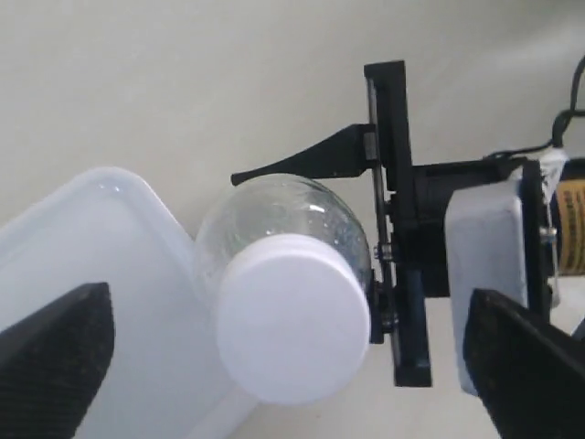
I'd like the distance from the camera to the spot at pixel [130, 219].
Estimated at 0.306m.
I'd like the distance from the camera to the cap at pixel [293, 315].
Estimated at 0.105m.
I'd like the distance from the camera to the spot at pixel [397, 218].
Estimated at 0.199m.
